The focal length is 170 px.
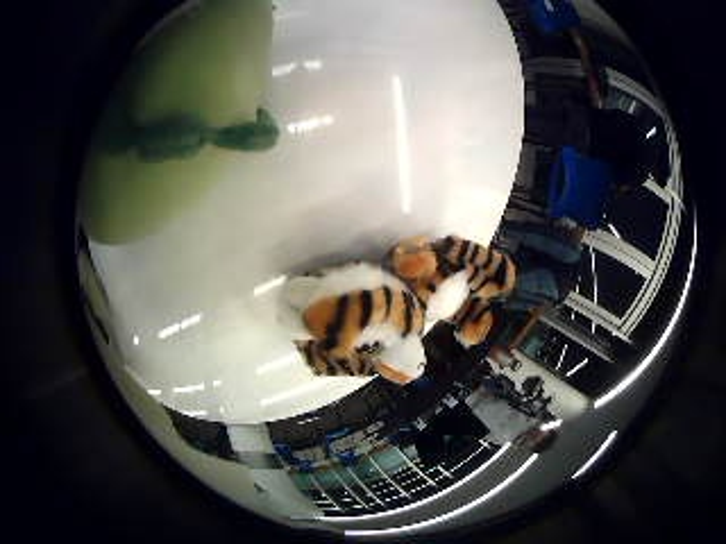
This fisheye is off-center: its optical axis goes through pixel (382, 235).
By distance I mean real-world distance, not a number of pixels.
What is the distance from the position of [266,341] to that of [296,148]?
154 millimetres

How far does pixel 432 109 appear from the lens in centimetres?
11.8

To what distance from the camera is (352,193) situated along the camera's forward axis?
0.362 ft

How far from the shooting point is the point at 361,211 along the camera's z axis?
11.9cm

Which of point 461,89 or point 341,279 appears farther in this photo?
point 461,89

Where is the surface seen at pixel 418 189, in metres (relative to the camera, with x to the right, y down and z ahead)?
(0.028, -0.034, 0.140)

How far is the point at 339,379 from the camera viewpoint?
0.183 m

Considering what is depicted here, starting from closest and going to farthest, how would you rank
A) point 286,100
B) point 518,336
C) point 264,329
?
1. point 286,100
2. point 264,329
3. point 518,336

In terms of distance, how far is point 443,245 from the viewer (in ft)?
0.436

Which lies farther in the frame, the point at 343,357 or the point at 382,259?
the point at 382,259

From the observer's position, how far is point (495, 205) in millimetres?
236

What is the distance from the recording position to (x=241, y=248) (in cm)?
8.1

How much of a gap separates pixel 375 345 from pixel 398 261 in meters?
0.052

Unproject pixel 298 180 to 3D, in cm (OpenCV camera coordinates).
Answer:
(-5.1, -2.9, 8.9)

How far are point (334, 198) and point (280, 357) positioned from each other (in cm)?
16.1

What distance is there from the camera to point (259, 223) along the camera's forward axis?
84 mm

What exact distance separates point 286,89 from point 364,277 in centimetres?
11.3

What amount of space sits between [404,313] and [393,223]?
0.236ft

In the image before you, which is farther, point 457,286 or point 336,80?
point 457,286

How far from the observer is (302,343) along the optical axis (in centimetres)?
8.0

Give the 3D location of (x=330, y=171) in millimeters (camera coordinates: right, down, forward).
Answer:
(-34, -36, 97)

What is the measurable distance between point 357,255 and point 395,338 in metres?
0.067

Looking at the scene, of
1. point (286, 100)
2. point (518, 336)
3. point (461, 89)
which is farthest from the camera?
point (518, 336)
